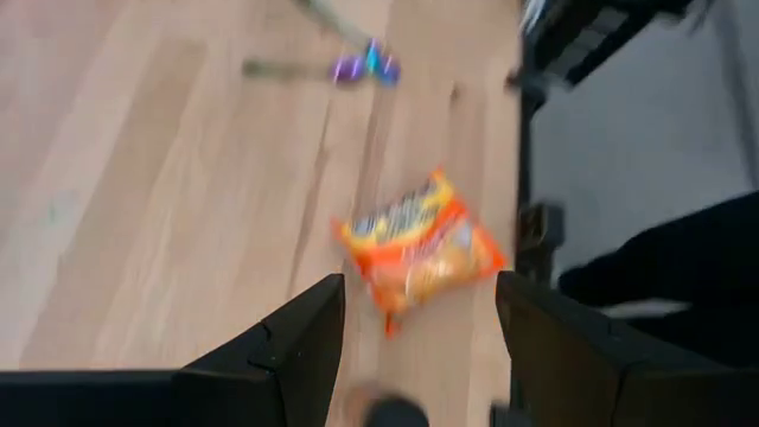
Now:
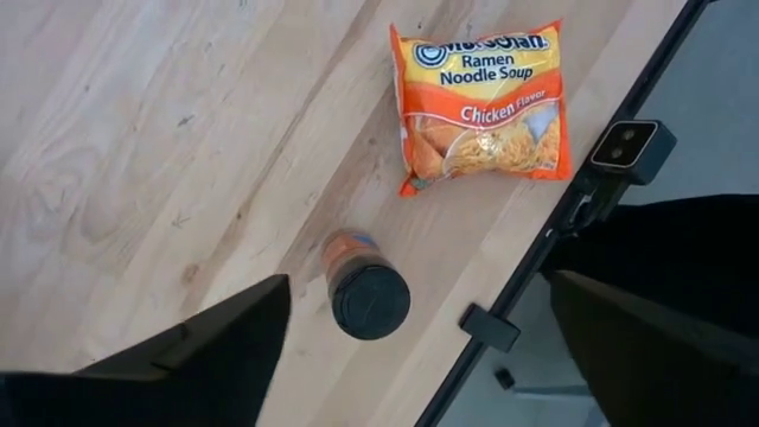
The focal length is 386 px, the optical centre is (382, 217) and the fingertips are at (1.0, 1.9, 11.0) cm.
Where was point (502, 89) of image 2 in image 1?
[423, 226]
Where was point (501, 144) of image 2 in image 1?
[442, 262]
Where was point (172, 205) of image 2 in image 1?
out of view
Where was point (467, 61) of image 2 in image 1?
[390, 220]
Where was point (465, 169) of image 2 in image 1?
[426, 292]
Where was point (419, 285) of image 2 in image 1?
[437, 402]
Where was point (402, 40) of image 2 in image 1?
[341, 225]
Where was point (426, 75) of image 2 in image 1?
[366, 242]
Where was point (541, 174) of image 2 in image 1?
[486, 272]
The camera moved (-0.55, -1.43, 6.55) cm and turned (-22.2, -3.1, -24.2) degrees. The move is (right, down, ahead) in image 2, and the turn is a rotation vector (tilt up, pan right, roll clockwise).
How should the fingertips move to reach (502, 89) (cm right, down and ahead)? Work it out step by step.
Match in image 1: (423, 226)
Lens distortion: small
Corrected for the turn = (423, 226) rotated by (22.2, 3.1, 24.2) degrees = (472, 97)
Disparity in x = 472 - 502 = -30 px
Pixels from centre = 472 - 382 = 90 px
Depth = (focal length * move right - pixels from centre * move ahead) / disparity = (386 * (-0.55) - 90 * 6.55) / (-30) = (-212.3 - 589.5) / (-30) = -801.8 / (-30) = 26.7 cm
Right of the camera = (x - centre x) * depth / focal length = (502 - 382) * 26.7 / 386 = 8.3 cm
Down from the camera = (y - centre y) * depth / focal length = (89 - 217) * 26.7 / 386 = -8.9 cm
Offset = (right, down, depth) - fingertips = (8.3, -8.9, 26.7) - (1.0, 1.9, 11.0) = (7.3, -10.8, 15.7) cm
Would the fingertips close on that exact spot? no
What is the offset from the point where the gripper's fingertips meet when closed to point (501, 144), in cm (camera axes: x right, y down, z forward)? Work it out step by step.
Match in image 1: (442, 262)
Lens distortion: small
Corrected for the turn = (442, 262) rotated by (22.2, 3.1, 24.2) degrees = (472, 140)
Disparity in x = 472 - 501 = -29 px
Pixels from centre = 472 - 382 = 90 px
Depth = (focal length * move right - pixels from centre * move ahead) / disparity = (386 * (-0.55) - 90 * 6.55) / (-29) = (-212.3 - 589.5) / (-29) = -801.8 / (-29) = 27.6 cm
Right of the camera = (x - centre x) * depth / focal length = (501 - 382) * 27.6 / 386 = 8.5 cm
Down from the camera = (y - centre y) * depth / focal length = (144 - 217) * 27.6 / 386 = -5.2 cm
Offset = (right, down, depth) - fingertips = (8.5, -5.2, 27.6) - (1.0, 1.9, 11.0) = (7.5, -7.1, 16.6) cm
Would the fingertips close on that exact spot? no
